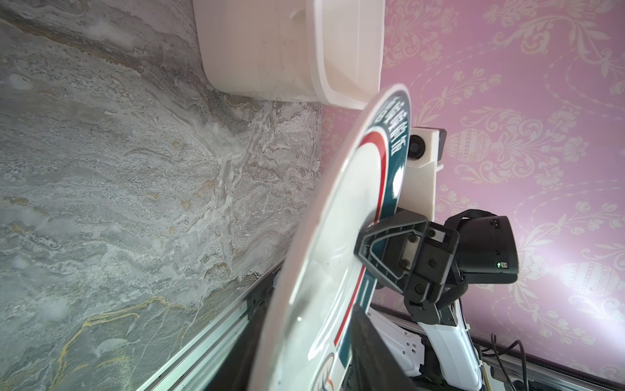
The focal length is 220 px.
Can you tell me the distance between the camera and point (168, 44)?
25.1 cm

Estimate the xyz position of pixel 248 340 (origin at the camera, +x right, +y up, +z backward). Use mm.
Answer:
(-20, -45, -71)

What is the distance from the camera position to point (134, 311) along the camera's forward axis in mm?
248

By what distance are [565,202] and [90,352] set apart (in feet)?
2.867

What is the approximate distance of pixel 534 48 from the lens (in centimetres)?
48.0

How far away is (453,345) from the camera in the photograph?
32.0cm

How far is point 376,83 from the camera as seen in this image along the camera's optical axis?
0.451 metres

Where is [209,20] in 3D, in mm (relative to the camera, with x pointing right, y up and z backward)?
(-118, 188, -257)

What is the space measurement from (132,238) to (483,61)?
74.9 centimetres

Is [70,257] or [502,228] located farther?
[502,228]

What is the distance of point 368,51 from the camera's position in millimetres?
450

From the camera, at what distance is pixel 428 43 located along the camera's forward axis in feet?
1.833

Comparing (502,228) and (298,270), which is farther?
(502,228)

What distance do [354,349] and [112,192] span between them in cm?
25.9

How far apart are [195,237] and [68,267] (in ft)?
0.413

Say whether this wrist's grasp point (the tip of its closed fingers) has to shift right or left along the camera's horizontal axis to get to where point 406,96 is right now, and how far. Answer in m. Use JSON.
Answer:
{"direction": "right", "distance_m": 0.056}

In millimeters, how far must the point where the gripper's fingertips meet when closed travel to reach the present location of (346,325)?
109

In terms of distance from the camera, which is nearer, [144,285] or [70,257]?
[70,257]

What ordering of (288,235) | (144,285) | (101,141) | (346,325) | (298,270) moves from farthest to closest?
1. (288,235)
2. (144,285)
3. (101,141)
4. (346,325)
5. (298,270)

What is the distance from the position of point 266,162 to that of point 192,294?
9.46 inches

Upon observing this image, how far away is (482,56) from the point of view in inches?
20.46

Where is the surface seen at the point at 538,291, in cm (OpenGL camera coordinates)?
(59.4, -24.2, -56.8)

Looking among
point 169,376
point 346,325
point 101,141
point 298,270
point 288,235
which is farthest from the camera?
point 288,235

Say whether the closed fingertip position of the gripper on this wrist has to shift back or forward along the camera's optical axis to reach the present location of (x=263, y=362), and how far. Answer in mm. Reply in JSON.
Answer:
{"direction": "back", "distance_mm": 33}

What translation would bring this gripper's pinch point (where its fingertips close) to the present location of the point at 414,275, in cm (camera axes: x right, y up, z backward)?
(8.9, -1.5, -9.0)

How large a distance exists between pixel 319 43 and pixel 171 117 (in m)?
0.191

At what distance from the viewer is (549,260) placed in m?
0.545
